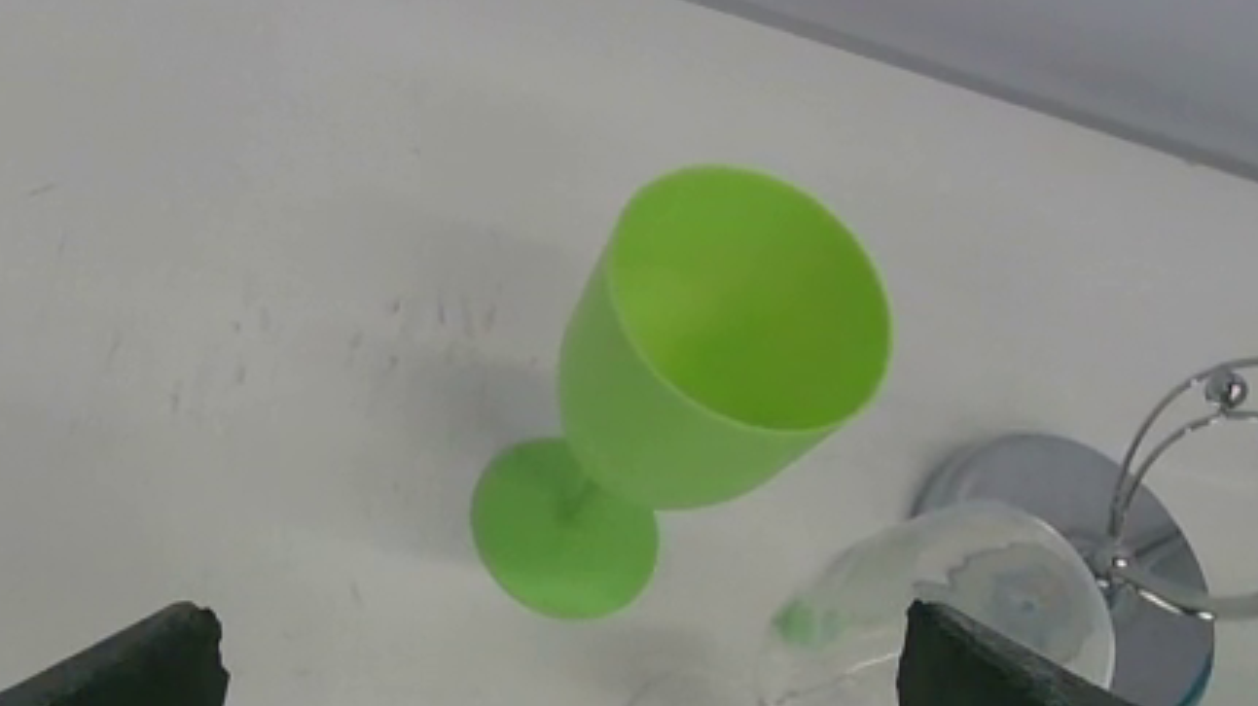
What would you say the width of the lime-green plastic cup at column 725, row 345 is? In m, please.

0.069 metres

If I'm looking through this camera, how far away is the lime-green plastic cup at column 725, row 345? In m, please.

0.365 metres

